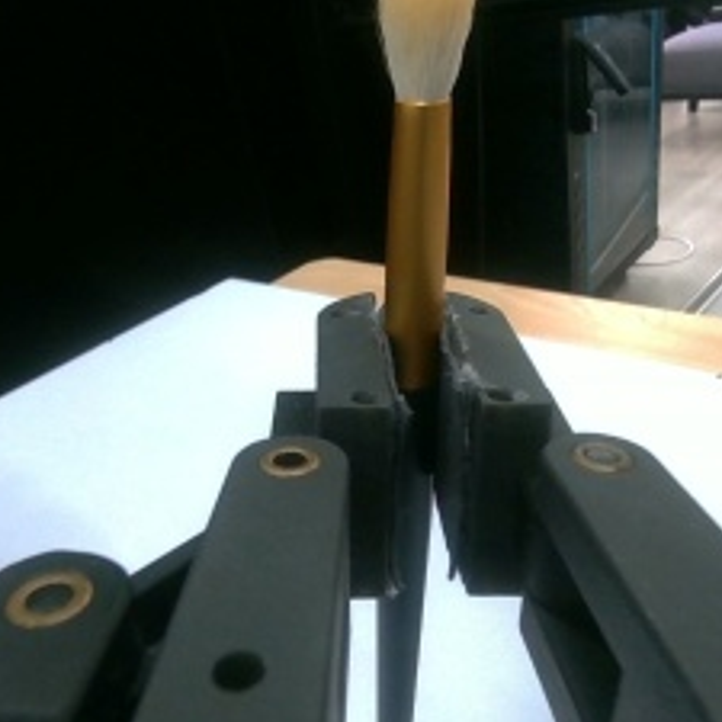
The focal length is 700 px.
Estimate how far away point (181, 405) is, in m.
0.431
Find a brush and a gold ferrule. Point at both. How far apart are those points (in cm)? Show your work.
Brush: at (418, 56), depth ≈ 9.3 cm
Gold ferrule: at (418, 158), depth ≈ 9.9 cm
Gap across the image ≈ 1.2 cm
Depth gap = 9.9 - 9.3 = 0.6 cm
Straight-line distance = √(gap across the image² + depth gap²) = √(1.2² + 0.6²) = 1.3 cm
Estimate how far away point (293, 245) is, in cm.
155.0
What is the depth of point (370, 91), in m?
1.385
